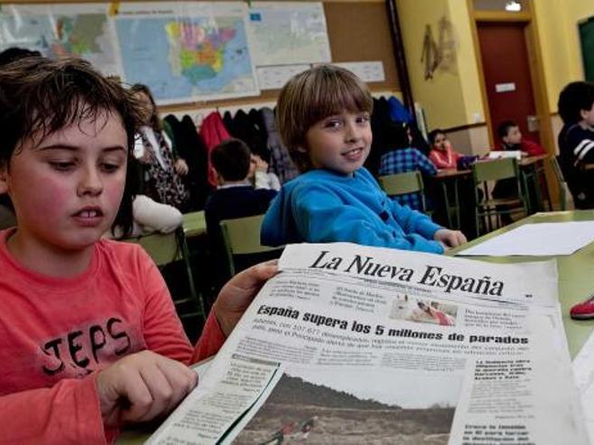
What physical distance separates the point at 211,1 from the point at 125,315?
4552mm

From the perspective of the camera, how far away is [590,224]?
0.91 m

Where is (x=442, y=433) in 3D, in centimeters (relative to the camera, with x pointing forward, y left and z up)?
(33, -9, -13)

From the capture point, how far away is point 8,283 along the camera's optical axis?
0.67 m

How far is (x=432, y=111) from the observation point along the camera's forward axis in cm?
563

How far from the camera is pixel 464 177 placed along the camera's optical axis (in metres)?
4.58

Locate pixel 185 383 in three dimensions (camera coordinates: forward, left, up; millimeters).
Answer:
(443, 89, -130)

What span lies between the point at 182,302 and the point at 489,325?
6.77 feet

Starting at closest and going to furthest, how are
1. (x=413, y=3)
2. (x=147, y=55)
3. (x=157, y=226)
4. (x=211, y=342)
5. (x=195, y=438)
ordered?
(x=195, y=438), (x=211, y=342), (x=157, y=226), (x=147, y=55), (x=413, y=3)

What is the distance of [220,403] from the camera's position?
0.42 metres

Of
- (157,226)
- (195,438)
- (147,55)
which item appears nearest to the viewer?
(195,438)

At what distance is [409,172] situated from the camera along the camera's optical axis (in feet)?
13.0

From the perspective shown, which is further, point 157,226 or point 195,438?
point 157,226

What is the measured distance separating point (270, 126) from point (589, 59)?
3345 mm

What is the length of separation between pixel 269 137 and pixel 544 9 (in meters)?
3.40

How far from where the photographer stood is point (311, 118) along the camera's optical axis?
4.29ft

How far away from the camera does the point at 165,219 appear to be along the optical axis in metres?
2.31

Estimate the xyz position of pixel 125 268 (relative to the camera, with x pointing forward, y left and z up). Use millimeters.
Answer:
(805, 249, -67)

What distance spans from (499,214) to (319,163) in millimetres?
3364

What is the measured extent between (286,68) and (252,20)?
1.71 feet

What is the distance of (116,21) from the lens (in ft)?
14.5

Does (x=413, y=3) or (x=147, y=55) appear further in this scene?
(x=413, y=3)

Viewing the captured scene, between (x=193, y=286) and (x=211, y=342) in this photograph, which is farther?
(x=193, y=286)
